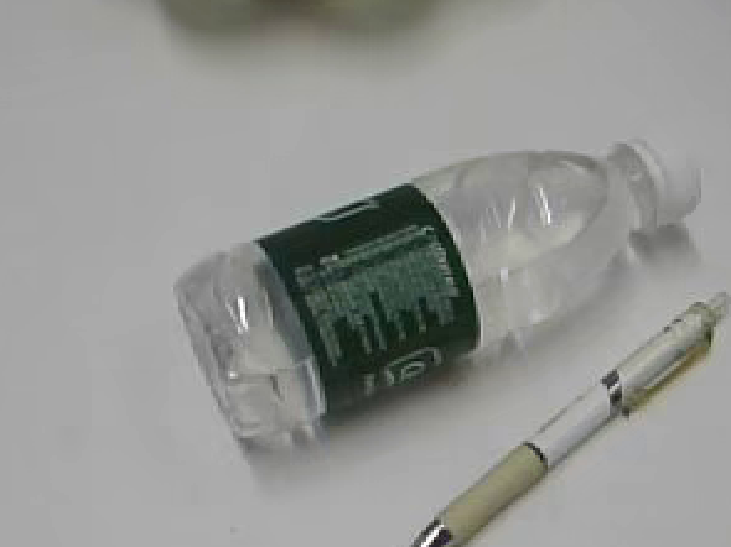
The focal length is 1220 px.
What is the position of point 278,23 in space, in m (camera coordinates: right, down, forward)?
(-0.035, -0.104, 0.520)

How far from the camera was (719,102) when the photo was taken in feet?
1.570

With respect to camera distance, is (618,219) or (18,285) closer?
(618,219)

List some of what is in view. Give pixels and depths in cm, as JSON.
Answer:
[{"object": "bottle", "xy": [427, 283], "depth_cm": 36.9}]

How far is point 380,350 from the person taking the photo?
1.207ft

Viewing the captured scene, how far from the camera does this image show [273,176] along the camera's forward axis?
0.467 metres

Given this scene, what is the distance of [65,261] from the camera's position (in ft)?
1.467

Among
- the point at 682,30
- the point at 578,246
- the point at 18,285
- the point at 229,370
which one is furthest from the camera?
the point at 682,30

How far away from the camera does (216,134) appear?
1.580 feet

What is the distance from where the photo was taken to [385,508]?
0.378 m

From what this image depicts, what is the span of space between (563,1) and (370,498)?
247 millimetres

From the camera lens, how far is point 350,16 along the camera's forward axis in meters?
0.521

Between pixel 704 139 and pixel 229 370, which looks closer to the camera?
pixel 229 370

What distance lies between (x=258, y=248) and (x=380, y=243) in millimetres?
36

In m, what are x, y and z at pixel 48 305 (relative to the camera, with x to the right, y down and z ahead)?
(-0.109, 0.012, 0.435)

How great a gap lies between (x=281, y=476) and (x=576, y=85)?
0.674 feet

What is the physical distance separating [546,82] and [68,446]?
0.232 meters

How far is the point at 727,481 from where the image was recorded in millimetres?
376
